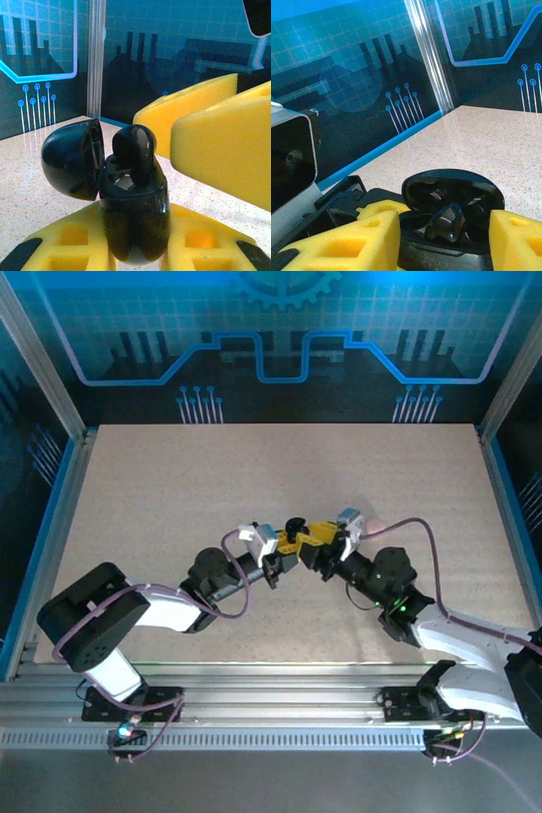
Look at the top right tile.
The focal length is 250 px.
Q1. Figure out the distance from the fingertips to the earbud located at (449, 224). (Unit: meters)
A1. 0.002 meters

